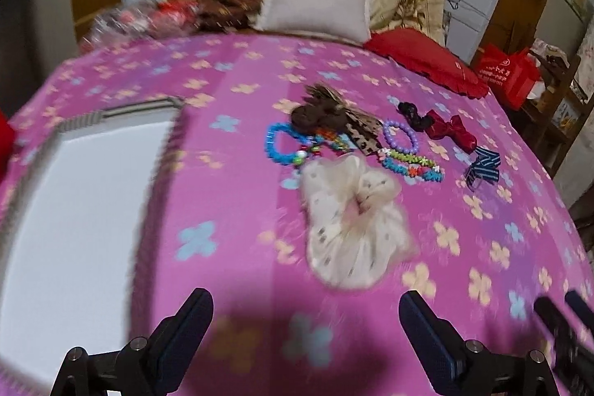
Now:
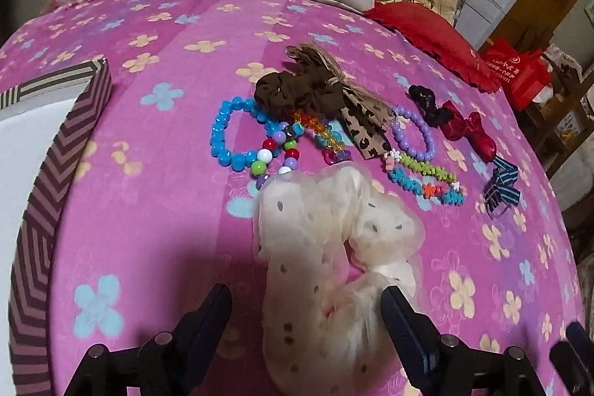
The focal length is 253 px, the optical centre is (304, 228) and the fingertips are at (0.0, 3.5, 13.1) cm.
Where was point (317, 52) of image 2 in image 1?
[326, 88]
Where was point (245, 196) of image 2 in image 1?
[292, 178]
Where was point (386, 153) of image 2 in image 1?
[379, 150]
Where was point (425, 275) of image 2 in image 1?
[412, 221]
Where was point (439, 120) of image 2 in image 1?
[423, 126]
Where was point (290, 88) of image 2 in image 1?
[311, 115]
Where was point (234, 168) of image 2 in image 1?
[283, 163]
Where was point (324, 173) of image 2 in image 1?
[337, 161]
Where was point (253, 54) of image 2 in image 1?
[281, 92]
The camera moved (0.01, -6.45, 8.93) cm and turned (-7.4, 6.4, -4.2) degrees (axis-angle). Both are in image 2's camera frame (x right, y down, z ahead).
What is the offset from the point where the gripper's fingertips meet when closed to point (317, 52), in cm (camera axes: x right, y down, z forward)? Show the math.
Match in image 1: (326, 88)
Lens distortion: too large to triangulate
Estimated depth: about 18.9 cm
Right of the camera: about 1.1 cm
Down from the camera: about -16.0 cm
From the fingertips = (right, down, depth) - fingertips = (1.1, -16.0, 18.9) - (0.0, 3.5, 13.1) = (1.1, -19.5, 5.8) cm
Between the fingers? no
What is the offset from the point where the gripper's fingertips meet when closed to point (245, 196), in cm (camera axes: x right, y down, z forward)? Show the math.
Match in image 1: (292, 178)
Lens distortion: small
Corrected for the turn = (292, 178) rotated by (7.4, -6.4, 4.2) degrees = (268, 140)
Parallax in y = 140 - 196 = -56 px
Pixels from centre = 140 - 228 = -88 px
Depth = (focal length * move down - pixels from centre * move ahead) / parallax = (253 * (-6.45) - (-88) * 8.93) / (-56) = (-1631.85 - (-785.84)) / (-56) = -846.01 / (-56) = 15.1 cm
Right of the camera = (x - centre x) * depth / focal length = (245 - 304) * 15.1 / 253 = -3.5 cm
Down from the camera = (y - centre y) * depth / focal length = (196 - 228) * 15.1 / 253 = -1.9 cm
From the fingertips = (right, down, depth) - fingertips = (-3.5, -1.9, 15.1) - (0.0, 3.5, 13.1) = (-3.5, -5.4, 2.0) cm
Between the fingers? no
